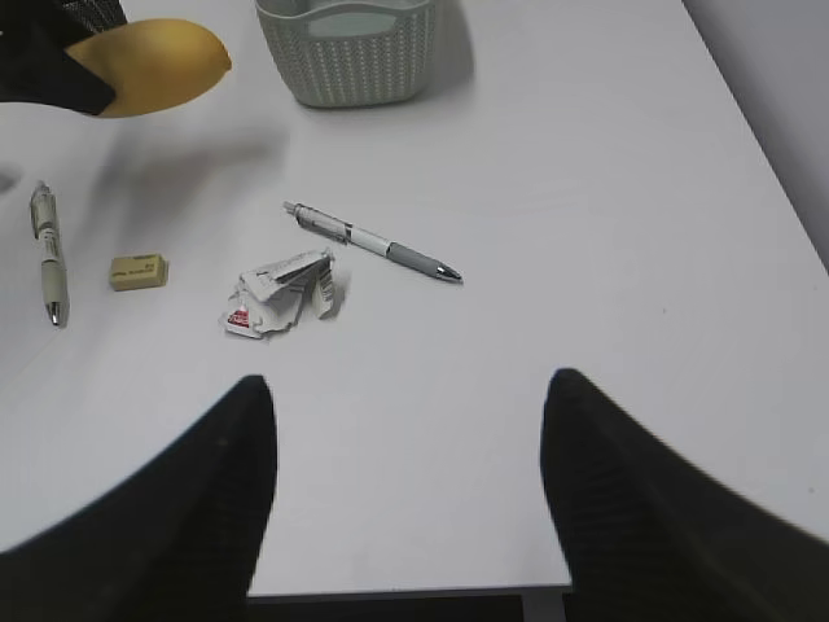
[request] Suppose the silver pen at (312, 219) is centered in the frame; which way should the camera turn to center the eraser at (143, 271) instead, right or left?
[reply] left
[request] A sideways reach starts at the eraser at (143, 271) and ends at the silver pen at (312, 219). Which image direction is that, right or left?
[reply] right
